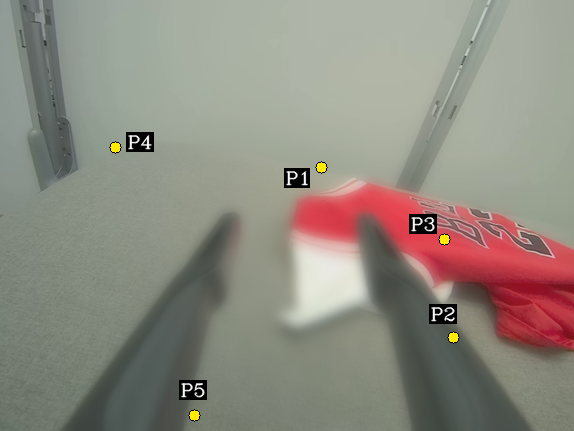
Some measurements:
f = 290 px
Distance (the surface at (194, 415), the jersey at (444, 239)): 26.4 centimeters
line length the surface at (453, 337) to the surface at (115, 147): 97.2 centimeters
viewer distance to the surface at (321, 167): 83.1 centimeters
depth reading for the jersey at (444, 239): 29.5 centimeters
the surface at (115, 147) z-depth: 84.0 centimeters
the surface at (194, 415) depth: 18.1 centimeters
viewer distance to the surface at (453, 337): 6.4 centimeters
